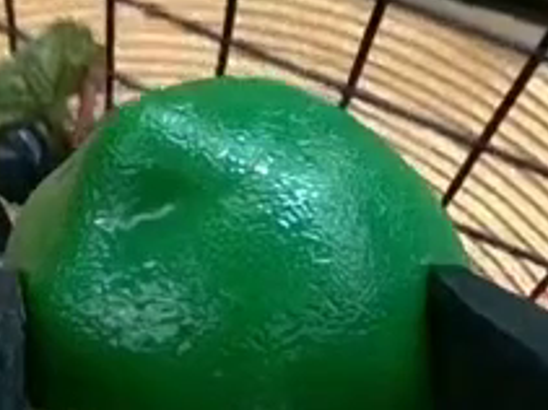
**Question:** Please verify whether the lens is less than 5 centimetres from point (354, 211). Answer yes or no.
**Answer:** No.

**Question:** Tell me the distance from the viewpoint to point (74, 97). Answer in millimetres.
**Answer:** Its depth is about 202 millimetres.

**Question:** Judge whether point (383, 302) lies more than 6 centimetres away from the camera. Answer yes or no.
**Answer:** Yes.

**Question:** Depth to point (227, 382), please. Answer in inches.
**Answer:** Somewhere near 3.6 inches.

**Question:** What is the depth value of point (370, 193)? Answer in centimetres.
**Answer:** Around 10.4 centimetres.

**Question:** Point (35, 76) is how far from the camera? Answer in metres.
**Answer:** About 0.189 metres.

